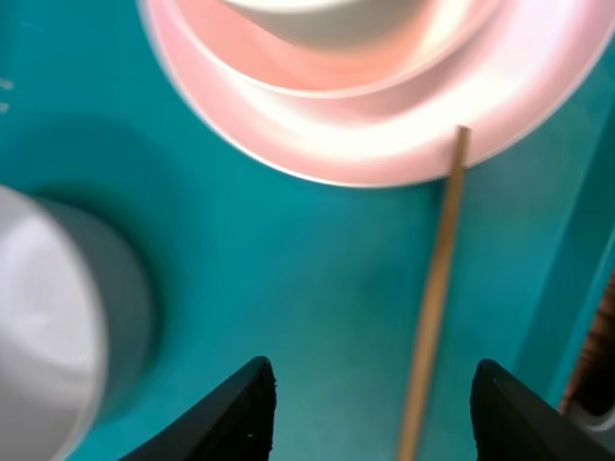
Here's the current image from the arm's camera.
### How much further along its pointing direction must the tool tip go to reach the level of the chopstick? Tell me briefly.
Something like 3 inches.

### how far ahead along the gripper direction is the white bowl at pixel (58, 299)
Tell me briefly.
The white bowl at pixel (58, 299): 4 inches.

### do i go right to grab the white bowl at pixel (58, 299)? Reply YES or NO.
NO

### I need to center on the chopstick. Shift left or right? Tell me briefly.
Right, as far as I can tell.

